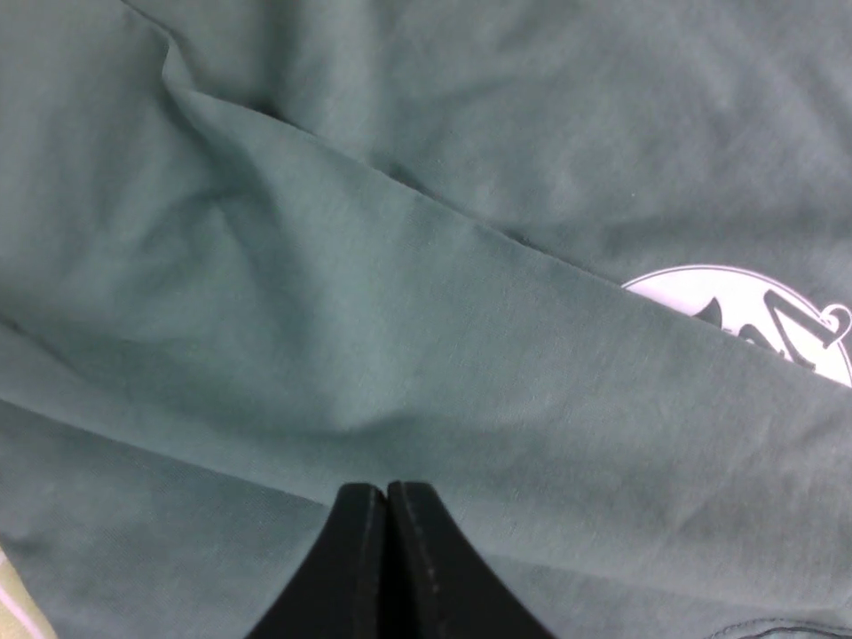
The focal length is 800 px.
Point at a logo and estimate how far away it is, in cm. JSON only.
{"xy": [751, 320], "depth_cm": 22.3}
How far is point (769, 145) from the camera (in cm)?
22.7
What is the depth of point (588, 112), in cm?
23.2
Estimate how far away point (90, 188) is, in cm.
24.7
